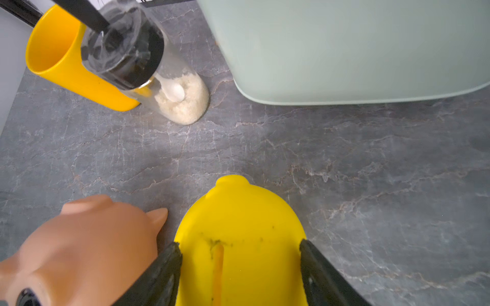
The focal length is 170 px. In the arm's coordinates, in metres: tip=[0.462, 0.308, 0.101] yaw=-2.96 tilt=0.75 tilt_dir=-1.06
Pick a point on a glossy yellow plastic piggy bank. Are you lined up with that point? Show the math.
Glossy yellow plastic piggy bank: at (239, 225)
Spot straight below the gripper: (240, 250)
Error right in the image ≈ 0.000 m
Error up in the image ≈ 0.013 m
Image right, in the arm's axes = (cos(yaw), sin(yaw)) = (cos(-2.96), sin(-2.96)) = (-0.984, -0.181)
Image up, in the arm's axes = (-sin(yaw), cos(yaw)) = (0.181, -0.984)
Move = error right · image right + error up · image up = 0.000 · (-0.984, -0.181) + 0.013 · (0.181, -0.984) = (0.002, -0.013) m
Goal = tip + move = (0.462, 0.308) + (0.002, -0.013) = (0.464, 0.295) m
Length of the move = √(0.002² + (-0.013)²) = 0.013 m
Lined up (within 0.02 m)? 0.013 < 0.02, so yes
